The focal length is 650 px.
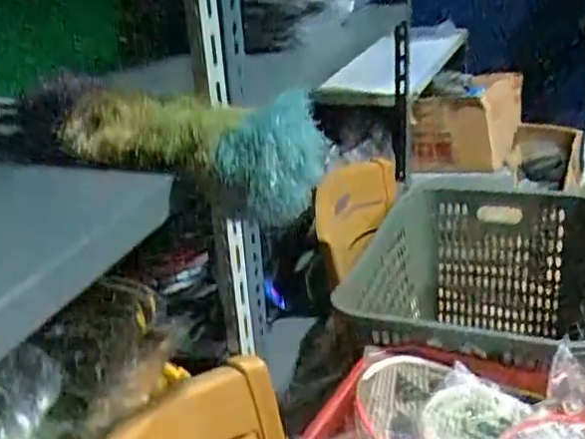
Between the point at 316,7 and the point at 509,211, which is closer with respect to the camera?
the point at 316,7

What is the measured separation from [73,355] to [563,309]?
3.873 ft

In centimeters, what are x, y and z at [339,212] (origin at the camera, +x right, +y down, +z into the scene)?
(9.9, -1.6, 138.4)

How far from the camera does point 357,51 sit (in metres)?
1.32

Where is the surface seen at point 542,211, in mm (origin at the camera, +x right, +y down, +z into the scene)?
(592, -20, 1540)

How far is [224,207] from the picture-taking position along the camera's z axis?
697 millimetres

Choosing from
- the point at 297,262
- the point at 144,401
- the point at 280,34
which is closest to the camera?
the point at 144,401

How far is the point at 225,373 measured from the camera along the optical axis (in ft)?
2.66

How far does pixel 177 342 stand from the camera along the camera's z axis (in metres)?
0.92

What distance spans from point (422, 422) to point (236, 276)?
0.31 metres

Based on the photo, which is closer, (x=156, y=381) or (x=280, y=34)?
(x=156, y=381)

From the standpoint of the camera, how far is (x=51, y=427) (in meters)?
0.70

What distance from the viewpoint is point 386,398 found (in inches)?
34.88

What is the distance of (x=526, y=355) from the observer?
0.98 metres

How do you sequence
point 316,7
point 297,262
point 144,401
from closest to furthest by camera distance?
point 144,401, point 316,7, point 297,262

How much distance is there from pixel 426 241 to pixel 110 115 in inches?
39.78

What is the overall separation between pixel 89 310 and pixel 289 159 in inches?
12.08

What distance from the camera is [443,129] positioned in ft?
6.88

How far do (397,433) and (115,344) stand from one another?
37.0 cm

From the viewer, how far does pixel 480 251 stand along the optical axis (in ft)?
5.18

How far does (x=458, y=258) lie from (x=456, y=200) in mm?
151

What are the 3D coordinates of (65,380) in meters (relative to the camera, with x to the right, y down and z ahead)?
(-0.248, 0.176, 0.714)
